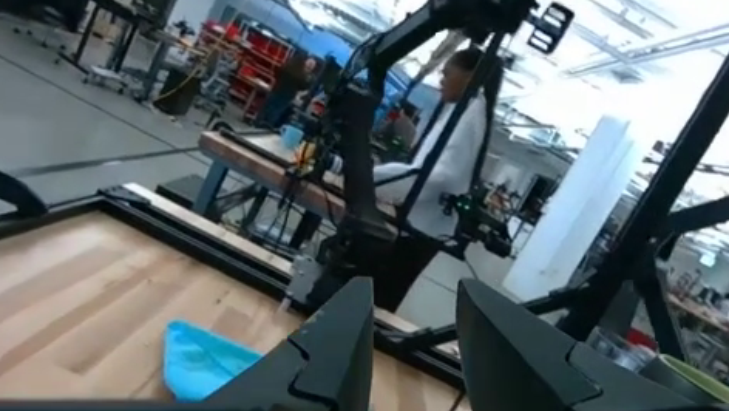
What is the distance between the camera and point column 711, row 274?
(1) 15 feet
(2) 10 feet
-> 1
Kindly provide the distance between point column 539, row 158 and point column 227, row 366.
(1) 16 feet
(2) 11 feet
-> 1
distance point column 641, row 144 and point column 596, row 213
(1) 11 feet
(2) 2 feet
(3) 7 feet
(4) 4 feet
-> 2
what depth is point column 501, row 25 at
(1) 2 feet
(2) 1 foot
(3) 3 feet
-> 1
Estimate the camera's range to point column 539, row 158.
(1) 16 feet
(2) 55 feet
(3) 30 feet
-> 1
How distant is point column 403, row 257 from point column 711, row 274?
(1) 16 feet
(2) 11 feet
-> 1
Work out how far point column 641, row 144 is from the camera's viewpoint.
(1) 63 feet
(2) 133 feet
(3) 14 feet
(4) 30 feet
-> 3
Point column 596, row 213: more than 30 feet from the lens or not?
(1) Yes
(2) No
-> 2
